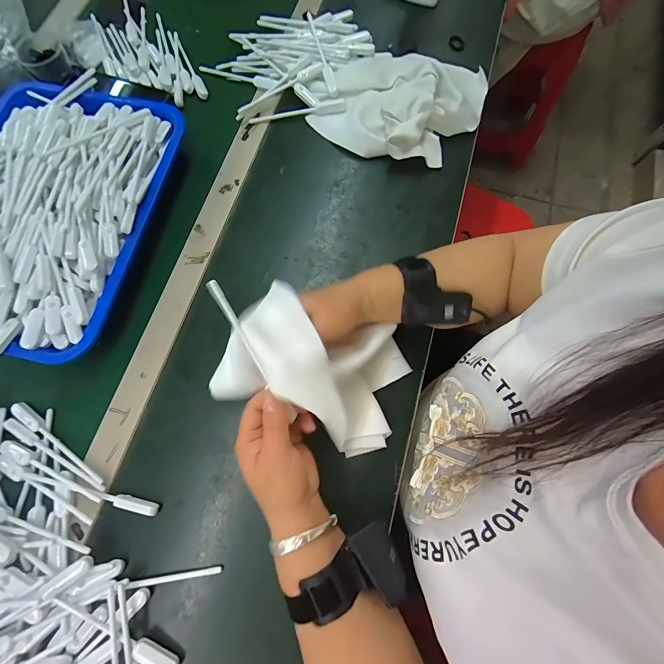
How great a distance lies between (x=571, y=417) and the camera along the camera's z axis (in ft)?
0.691

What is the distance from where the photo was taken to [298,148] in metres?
0.466

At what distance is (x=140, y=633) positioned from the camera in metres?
0.311

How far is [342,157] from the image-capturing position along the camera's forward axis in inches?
18.03

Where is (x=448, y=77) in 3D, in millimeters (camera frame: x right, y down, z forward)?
(173, -376, 475)

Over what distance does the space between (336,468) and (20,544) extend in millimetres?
315

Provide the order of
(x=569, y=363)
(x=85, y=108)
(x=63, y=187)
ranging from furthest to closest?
(x=85, y=108)
(x=63, y=187)
(x=569, y=363)

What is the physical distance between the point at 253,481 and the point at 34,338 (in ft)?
0.957

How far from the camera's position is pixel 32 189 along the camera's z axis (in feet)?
1.273

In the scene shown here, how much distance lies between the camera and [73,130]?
1.357 feet

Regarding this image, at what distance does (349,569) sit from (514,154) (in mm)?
1551

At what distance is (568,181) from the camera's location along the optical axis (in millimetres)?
1244

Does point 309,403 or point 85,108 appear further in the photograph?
point 85,108

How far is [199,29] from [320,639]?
0.843m

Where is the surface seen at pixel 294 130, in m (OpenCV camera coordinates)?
(-0.055, -0.297, 0.472)

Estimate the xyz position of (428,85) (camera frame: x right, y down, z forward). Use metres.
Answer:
(0.134, -0.342, 0.445)

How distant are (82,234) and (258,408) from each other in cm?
29.4

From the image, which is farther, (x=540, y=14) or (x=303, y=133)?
(x=540, y=14)

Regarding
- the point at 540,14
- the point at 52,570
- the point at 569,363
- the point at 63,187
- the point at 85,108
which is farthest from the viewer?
the point at 540,14

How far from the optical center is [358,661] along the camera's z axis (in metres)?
0.262

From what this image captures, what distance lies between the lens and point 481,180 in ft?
4.596

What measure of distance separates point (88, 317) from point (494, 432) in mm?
427

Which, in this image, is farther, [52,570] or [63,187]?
[63,187]
